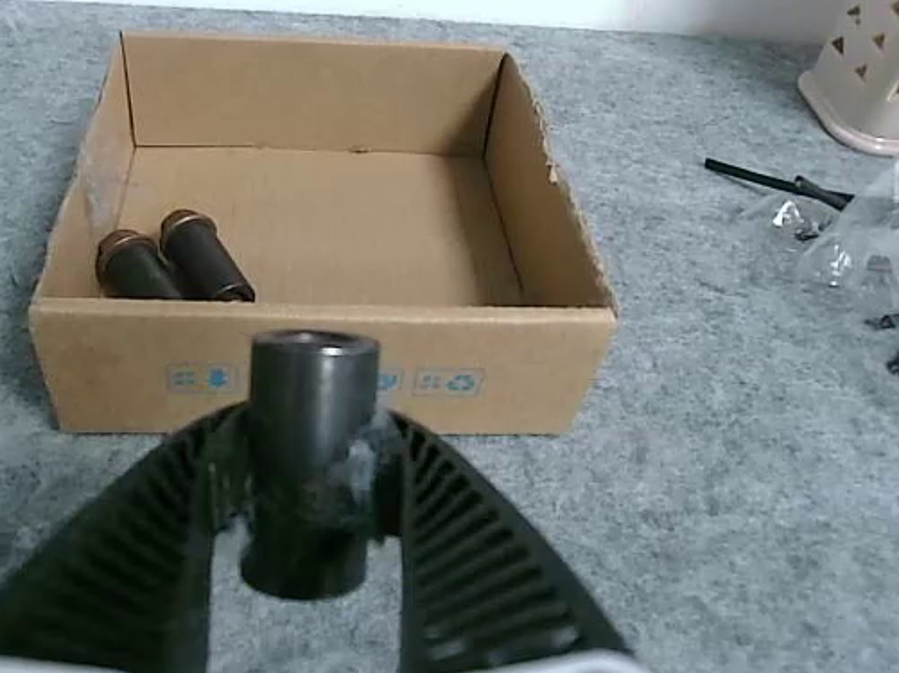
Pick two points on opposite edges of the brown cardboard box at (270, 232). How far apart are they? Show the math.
Physical size: about 15.3 cm
Opposite edges: (52, 232), (589, 232)
Apparent size = 589 - 52 = 537 px
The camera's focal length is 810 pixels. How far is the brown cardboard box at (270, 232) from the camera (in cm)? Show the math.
Depth = focal length * physical size / apparent size = 810 * 15.3 / 537 = 23.1 cm
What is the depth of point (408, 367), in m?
0.22
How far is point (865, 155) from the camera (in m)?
0.38
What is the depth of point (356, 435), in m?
0.12
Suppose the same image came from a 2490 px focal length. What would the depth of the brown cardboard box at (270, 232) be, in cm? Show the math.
Depth = focal length * physical size / apparent size = 2490 * 15.3 / 537 = 70.9 cm
